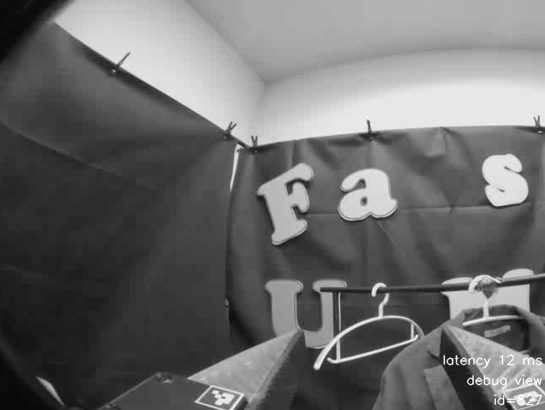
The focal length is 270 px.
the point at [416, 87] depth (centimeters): 174.0
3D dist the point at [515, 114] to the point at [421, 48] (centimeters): 124.1
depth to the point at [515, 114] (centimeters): 114.7
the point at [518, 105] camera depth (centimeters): 114.8
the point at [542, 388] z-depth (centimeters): 3.3
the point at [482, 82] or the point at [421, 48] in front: point at [482, 82]
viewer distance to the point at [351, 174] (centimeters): 102.1
